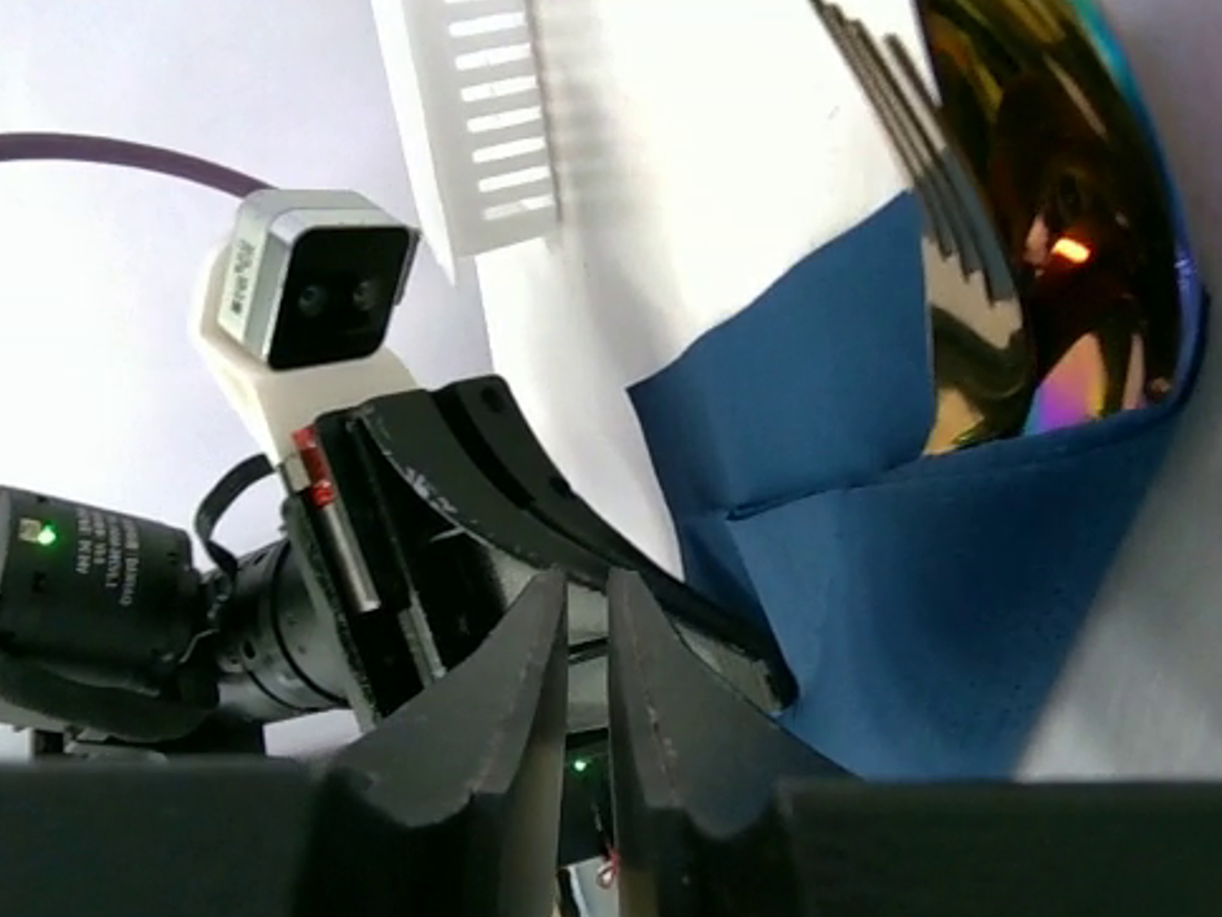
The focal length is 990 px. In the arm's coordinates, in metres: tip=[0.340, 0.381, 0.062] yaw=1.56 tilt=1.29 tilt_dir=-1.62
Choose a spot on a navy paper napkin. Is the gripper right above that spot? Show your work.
Navy paper napkin: pixel (920, 584)
Spot straight below the gripper: (872, 526)
Gap right in the image: about 0.012 m
Gap up in the image: about 0.000 m
Image right, in the arm's axes = (cos(yaw), sin(yaw)) = (cos(1.56), sin(1.56)) = (0.011, 1.000)
Image up, in the arm's axes = (-sin(yaw), cos(yaw)) = (-1.000, 0.011)
Move = gap right * image right + gap up * image up = 0.012 * (0.011, 1.000) + 0.000 * (-1.000, 0.011) = (0.000, 0.012) m
Target = tip + move = (0.340, 0.381) + (0.000, 0.012) = (0.340, 0.393) m
Distance to move = sqrt(0.000^2 + 0.012^2) = 0.012 m
Lined up (within 0.02 m)? 0.012 < 0.02, so yes
